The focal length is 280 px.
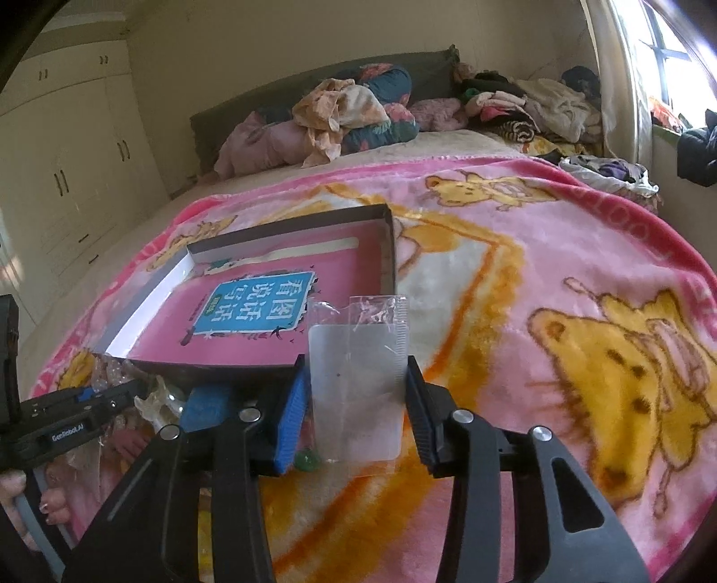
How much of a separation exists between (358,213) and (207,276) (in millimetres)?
217

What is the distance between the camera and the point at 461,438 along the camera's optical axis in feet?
0.216

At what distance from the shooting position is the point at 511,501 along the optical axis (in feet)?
0.274

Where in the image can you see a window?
(663, 58)

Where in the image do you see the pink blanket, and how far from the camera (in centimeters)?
(538,292), 18.6 centimeters

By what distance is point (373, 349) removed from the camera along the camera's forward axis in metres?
0.108

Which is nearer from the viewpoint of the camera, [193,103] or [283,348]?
[283,348]

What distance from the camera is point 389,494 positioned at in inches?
4.17

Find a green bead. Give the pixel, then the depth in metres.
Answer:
(307, 460), 0.120 metres

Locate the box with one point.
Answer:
(386,251)

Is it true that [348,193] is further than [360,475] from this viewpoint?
Yes

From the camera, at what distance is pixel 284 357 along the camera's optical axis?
19.4 centimetres

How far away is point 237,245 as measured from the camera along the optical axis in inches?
13.92

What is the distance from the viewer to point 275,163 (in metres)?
1.172

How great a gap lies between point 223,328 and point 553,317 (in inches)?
10.87

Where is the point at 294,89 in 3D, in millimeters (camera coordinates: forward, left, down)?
(1564, 450, -1501)

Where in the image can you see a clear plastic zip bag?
(359, 377)

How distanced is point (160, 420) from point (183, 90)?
2910 millimetres

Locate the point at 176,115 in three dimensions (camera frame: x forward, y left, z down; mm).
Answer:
(1798, 1729, -1728)

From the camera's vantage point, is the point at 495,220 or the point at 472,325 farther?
the point at 495,220

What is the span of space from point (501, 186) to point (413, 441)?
0.438m

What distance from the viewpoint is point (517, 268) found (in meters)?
0.216
